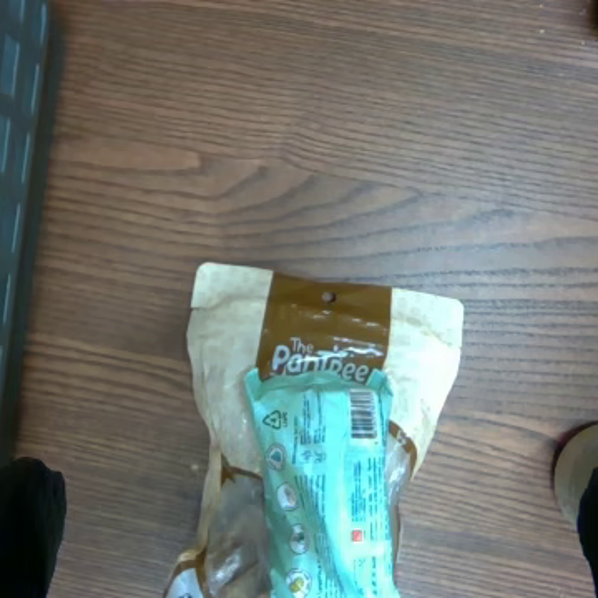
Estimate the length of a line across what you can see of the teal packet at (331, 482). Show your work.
Physical size ≈ 5.9 cm
Edge pixels: (264, 484), (383, 481)
Size in the image = √((383 - 264)² + (484 - 481)²) = 119 px
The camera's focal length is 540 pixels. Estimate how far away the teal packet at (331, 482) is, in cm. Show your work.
Depth = focal length · physical size / size in the image = 540 · 5.9 / 119 = 26.8 cm
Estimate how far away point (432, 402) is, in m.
0.305
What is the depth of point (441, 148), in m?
0.315
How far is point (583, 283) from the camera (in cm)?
31.3
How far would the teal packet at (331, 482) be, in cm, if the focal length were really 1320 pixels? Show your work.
Depth = focal length · physical size / size in the image = 1320 · 5.9 / 119 = 65.4 cm
